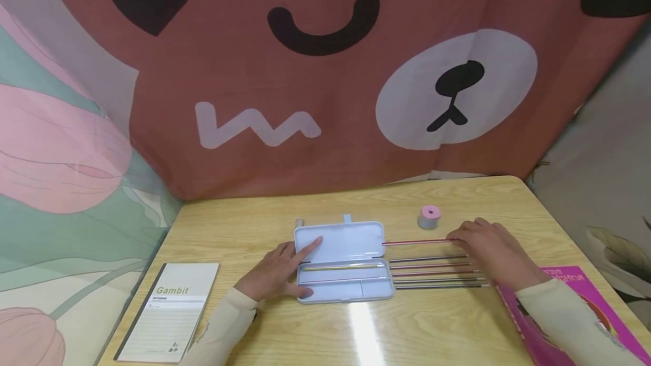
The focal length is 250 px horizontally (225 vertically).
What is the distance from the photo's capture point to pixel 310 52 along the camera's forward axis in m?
0.45

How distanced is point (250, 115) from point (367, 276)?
47.0cm

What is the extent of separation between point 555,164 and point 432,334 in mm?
543

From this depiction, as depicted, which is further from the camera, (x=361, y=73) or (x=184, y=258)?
(x=184, y=258)

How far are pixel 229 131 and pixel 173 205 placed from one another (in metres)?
0.33

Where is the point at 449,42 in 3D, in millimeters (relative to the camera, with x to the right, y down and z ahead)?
(219, -275, 440)

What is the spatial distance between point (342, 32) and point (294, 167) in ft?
1.18

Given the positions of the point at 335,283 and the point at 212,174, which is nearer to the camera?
the point at 335,283

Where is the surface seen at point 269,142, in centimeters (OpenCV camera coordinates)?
(-13.7, -11.1, 60.1)

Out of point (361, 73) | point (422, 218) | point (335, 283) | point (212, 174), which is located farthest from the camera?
point (212, 174)

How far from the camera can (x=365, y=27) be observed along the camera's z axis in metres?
0.42

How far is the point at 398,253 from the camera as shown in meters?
0.58

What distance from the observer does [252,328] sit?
19.41 inches

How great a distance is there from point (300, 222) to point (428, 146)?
39.0 cm

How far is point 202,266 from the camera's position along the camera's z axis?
60.0 centimetres

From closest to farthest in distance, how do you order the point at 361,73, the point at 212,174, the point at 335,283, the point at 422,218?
1. the point at 361,73
2. the point at 335,283
3. the point at 422,218
4. the point at 212,174

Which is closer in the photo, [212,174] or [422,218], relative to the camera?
[422,218]

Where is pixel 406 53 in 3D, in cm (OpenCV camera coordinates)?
(14.7, -26.2, 45.3)

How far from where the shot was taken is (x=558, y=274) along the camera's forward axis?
0.50m

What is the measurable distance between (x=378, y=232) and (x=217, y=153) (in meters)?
0.45

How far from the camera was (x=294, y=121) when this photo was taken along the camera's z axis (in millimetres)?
555

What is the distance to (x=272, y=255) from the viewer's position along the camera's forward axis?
55.2 centimetres

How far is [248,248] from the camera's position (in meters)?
0.63
